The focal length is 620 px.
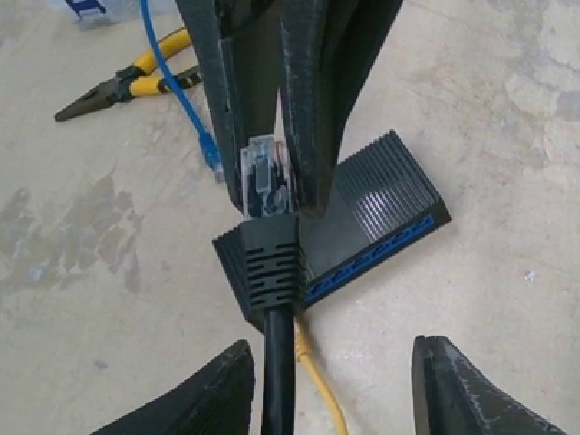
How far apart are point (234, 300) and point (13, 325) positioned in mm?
182

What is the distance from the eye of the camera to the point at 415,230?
37.4 centimetres

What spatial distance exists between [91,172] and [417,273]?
0.958 feet

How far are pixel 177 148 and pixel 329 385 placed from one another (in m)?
0.236

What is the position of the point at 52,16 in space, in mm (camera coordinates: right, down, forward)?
(-232, -198, 657)

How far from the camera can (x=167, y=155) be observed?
0.505 metres

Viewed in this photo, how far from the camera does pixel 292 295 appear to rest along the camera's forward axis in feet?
0.432

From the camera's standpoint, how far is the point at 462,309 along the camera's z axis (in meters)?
0.352

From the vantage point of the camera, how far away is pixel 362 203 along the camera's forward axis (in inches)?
15.09

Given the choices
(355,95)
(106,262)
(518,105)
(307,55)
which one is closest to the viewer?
(307,55)

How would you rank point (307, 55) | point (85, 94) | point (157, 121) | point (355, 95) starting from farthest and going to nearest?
point (85, 94), point (157, 121), point (355, 95), point (307, 55)

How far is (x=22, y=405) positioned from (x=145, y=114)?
0.796 feet

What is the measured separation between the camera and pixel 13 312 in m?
0.490

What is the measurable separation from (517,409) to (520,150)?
31.7cm

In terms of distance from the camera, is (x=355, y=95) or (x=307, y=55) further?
(x=355, y=95)

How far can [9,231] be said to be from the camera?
53.4 cm

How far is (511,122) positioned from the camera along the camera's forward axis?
397 millimetres

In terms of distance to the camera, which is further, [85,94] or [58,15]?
[58,15]

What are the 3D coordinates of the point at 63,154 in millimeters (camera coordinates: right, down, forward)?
(-188, -52, 553)

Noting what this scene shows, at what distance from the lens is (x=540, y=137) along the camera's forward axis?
1.260ft

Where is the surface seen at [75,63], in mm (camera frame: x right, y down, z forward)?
(-194, -140, 606)

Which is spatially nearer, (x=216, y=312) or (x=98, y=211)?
(x=216, y=312)

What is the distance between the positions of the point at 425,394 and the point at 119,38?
0.548 m
